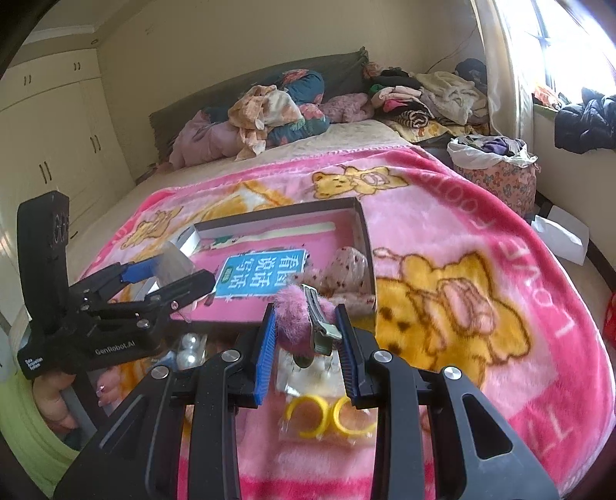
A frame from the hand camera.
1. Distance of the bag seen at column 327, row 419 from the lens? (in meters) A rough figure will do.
It's 0.14 m away.
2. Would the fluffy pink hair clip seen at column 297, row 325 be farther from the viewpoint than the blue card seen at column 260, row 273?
No.
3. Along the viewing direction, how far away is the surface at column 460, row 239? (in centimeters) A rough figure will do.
Its depth is about 27 cm.
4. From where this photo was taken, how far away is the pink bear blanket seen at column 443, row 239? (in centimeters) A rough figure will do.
Close to 28 cm.
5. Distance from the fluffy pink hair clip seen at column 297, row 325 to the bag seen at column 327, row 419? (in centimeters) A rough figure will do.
They're about 9 cm apart.
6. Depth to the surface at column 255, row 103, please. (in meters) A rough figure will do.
Estimated at 1.04 m.
